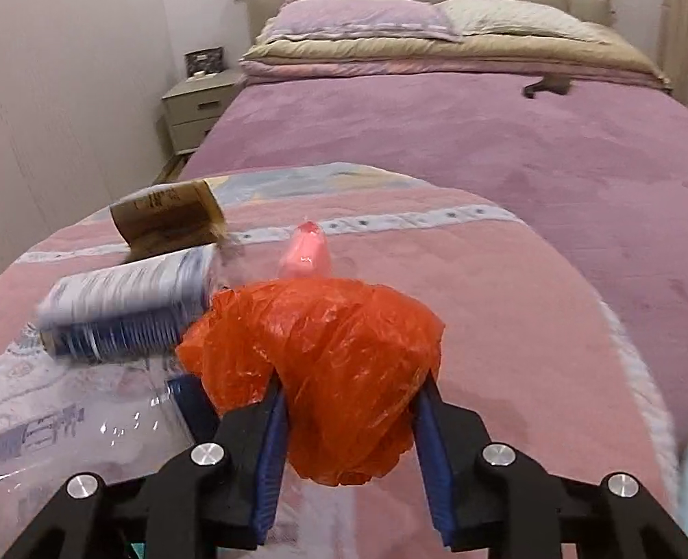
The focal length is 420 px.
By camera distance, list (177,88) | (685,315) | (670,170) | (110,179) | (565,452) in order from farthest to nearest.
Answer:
(177,88) → (110,179) → (670,170) → (685,315) → (565,452)

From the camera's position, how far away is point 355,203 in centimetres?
33.9

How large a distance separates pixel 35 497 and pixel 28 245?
123.3 cm

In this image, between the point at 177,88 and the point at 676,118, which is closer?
the point at 676,118

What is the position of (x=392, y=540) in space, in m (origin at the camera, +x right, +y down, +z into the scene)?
(0.020, 0.115, 0.160)

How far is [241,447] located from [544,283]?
0.765 feet

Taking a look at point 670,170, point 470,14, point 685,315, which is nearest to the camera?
point 685,315

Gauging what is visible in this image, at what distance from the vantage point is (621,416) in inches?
7.11

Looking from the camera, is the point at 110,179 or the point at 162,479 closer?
the point at 162,479

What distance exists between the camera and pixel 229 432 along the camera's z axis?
0.09 m

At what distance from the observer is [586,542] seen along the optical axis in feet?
0.20

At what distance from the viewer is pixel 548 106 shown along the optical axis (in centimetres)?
104.5

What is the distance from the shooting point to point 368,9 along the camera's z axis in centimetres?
138.9

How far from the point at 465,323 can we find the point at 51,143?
1493 mm

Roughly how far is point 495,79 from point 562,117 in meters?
0.38

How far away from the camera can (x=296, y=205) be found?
0.35m

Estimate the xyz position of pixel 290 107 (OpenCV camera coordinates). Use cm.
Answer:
(-15.4, -48.9, 113.2)

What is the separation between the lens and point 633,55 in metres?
1.25

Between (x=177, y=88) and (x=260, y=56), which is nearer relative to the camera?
(x=260, y=56)

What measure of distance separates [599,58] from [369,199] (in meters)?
1.55

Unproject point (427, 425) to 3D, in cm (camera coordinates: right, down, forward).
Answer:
(1.9, 3.4, 9.3)

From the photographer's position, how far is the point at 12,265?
0.34 meters

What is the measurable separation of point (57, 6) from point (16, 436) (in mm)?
1578
